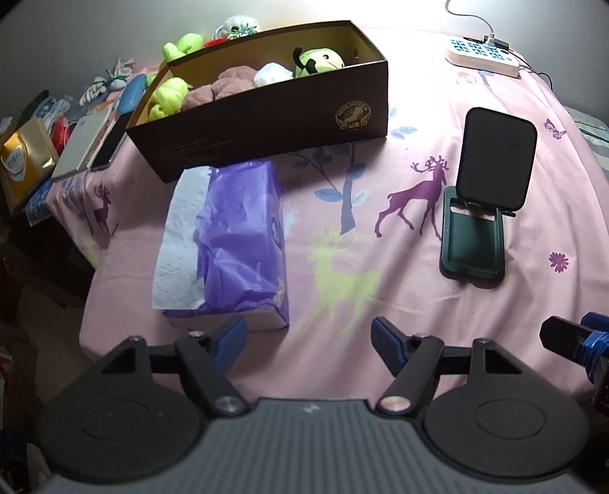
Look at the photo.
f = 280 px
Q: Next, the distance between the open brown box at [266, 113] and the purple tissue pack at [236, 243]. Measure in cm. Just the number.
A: 16.0
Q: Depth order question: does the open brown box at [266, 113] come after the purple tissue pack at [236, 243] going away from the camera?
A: Yes.
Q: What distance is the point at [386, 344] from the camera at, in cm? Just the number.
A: 11.6
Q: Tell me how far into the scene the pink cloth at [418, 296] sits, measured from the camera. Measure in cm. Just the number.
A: 24.1
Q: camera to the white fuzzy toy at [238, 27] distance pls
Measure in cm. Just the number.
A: 50.5
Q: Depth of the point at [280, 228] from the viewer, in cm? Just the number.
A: 27.1
